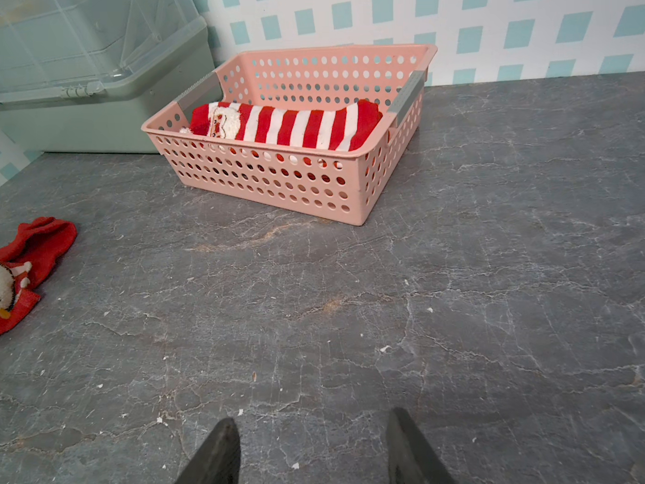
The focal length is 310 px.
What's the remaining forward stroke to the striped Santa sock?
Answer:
~0.320 m.
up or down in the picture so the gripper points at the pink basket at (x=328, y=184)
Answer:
Up.
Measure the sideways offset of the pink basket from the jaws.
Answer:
Right 0.017 m.
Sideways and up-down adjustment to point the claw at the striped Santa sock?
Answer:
Right 0.031 m; up 0.058 m.
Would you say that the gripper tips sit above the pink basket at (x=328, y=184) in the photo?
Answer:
No.
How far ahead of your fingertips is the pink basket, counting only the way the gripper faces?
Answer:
~0.225 m.
